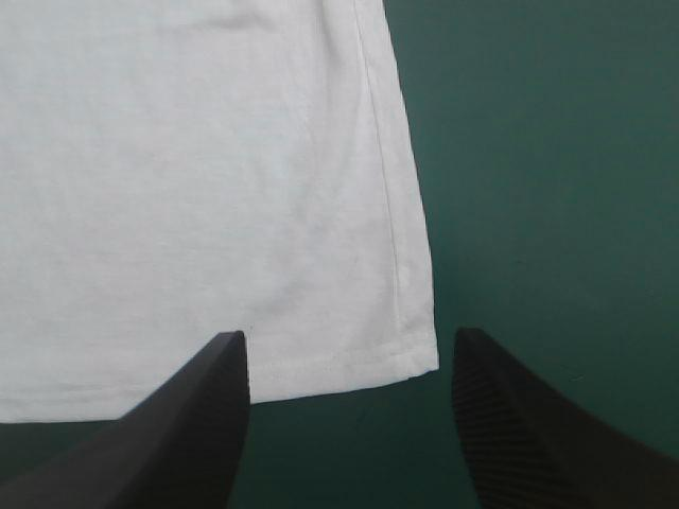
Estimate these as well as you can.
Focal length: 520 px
Question: What's the length of the vector from the spot at (191, 34) to the spot at (641, 463) (cm)? A rough figure will do. Return JSON.
Answer: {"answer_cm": 29}

Question: How far away from the viewer does the spot at (67, 141) sit (cm)? A rough figure will do. Return JSON.
Answer: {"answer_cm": 29}

Question: 50 centimeters: is the spot at (197, 100) farther than that from the camera? Return JSON.
Answer: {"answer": false}

Question: What's the distance from my viewpoint to the spot at (191, 34) (cm)? A rough figure will do. Return JSON.
Answer: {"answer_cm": 29}

Question: Which lies at the greater depth: the spot at (221, 107) or the spot at (641, 463)? Return JSON.
Answer: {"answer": "spot at (221, 107)"}

Question: Say how far the spot at (221, 107) is from the spot at (67, 141). Report lengths in cm. A rough figure will do. Return JSON.
Answer: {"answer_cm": 9}

Question: Any idea how far the spot at (589, 230) is from the spot at (197, 100) (cm)? A rough figure will do. Return JSON.
Answer: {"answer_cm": 22}

